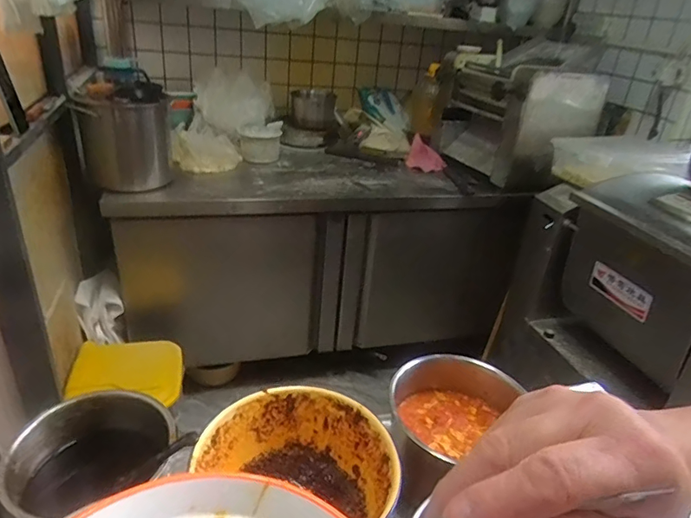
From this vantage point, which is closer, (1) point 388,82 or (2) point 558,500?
(2) point 558,500

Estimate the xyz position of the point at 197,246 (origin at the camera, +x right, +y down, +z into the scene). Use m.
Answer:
(-0.462, -0.039, 1.524)

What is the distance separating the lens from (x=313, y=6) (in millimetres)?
1608

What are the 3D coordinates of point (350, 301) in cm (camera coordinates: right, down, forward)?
(1.9, 15.7, 178.9)

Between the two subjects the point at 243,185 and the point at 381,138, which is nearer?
the point at 243,185

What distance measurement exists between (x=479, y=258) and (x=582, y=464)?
1659 mm

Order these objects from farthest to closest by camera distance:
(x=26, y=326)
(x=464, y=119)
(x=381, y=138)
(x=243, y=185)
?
(x=381, y=138), (x=464, y=119), (x=243, y=185), (x=26, y=326)

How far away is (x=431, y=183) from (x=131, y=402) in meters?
1.395

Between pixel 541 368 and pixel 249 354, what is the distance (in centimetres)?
99.0

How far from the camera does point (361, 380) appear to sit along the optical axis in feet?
6.308

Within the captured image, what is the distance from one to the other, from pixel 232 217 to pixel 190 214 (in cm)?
12.4

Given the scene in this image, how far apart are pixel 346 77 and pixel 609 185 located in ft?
3.940

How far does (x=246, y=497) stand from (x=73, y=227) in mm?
1421

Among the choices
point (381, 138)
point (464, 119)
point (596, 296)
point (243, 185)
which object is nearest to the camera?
point (596, 296)

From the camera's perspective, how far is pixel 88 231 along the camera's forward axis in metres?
1.512

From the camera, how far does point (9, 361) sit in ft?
3.590

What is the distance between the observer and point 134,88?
1.354 meters

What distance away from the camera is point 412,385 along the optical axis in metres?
0.675

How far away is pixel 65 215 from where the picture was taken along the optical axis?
4.717ft

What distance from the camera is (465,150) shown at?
1.981 m

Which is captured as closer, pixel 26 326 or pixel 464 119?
pixel 26 326

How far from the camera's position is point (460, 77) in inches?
69.14

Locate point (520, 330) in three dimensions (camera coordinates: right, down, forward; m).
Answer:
(0.587, 0.240, 1.639)
